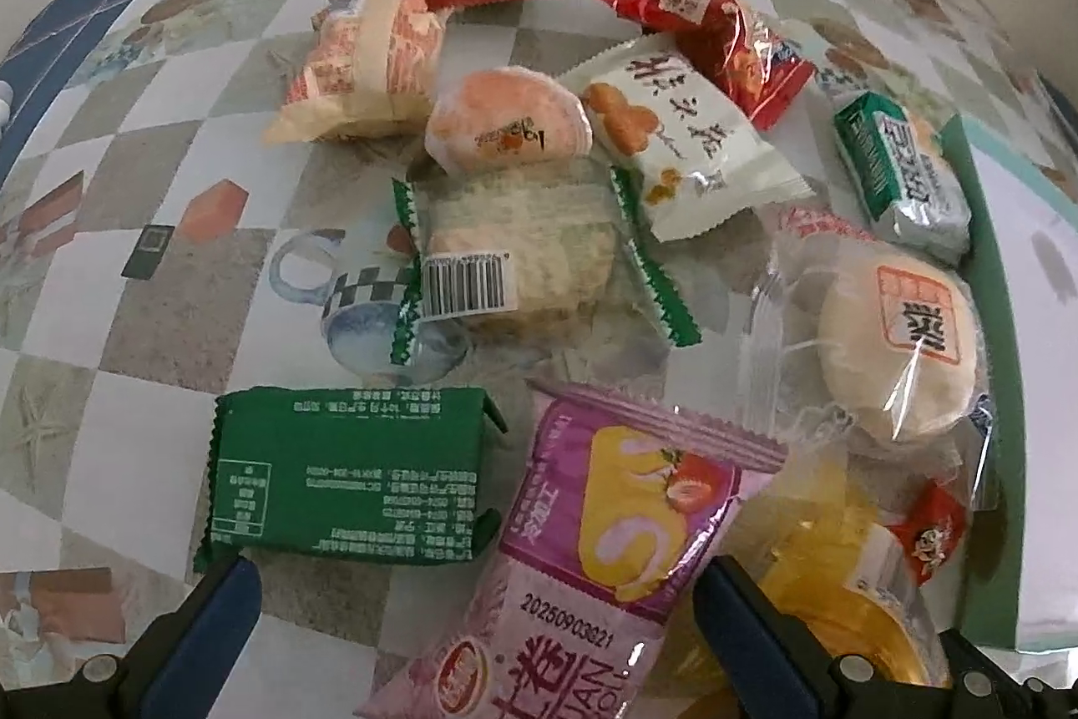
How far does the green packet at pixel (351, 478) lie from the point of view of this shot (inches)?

4.6 in

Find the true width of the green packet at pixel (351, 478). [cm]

4.1 cm

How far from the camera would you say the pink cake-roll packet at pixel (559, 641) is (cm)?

9.1 cm

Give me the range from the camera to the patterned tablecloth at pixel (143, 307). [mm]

164 mm

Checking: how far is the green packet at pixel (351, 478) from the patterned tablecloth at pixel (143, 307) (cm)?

12.2 cm

